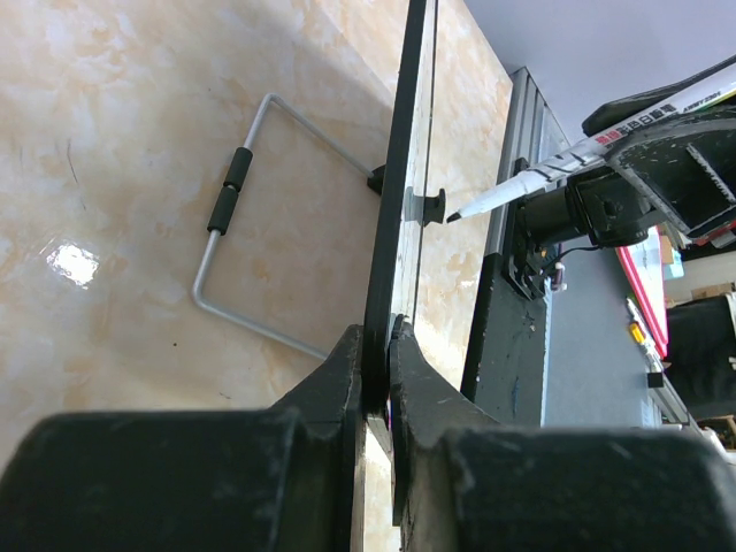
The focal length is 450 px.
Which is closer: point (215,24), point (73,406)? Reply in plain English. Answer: Comparing how far point (215,24) and point (73,406) are from the camera, the nearer is point (73,406).
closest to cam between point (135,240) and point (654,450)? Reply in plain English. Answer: Comparing point (135,240) with point (654,450), the nearer to the camera is point (654,450).
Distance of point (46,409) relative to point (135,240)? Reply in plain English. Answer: Taking depth into account, point (135,240) and point (46,409) are 3.1 in apart.
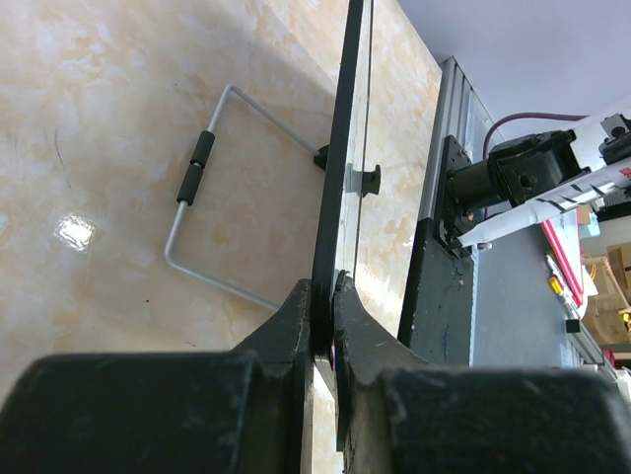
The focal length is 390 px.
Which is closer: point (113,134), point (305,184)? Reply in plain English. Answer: Comparing how far point (113,134) and point (305,184) are from the camera, the nearer is point (113,134).
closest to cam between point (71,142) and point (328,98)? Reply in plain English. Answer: Comparing point (71,142) with point (328,98), the nearer to the camera is point (71,142).
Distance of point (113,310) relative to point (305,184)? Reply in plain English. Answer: Taking depth into account, point (305,184) and point (113,310) are 7.3 in apart.
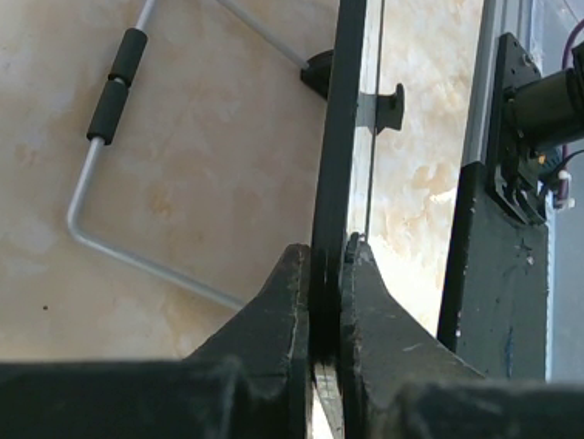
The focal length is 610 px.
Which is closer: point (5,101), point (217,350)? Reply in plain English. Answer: Comparing how far point (5,101) and point (217,350) are from the camera, the nearer is point (217,350).
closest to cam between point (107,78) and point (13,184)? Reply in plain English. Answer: Comparing point (107,78) with point (13,184), the nearer to the camera is point (13,184).
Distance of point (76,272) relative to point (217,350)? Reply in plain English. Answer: Taking depth into account, point (217,350) and point (76,272) are 6.3 in apart.
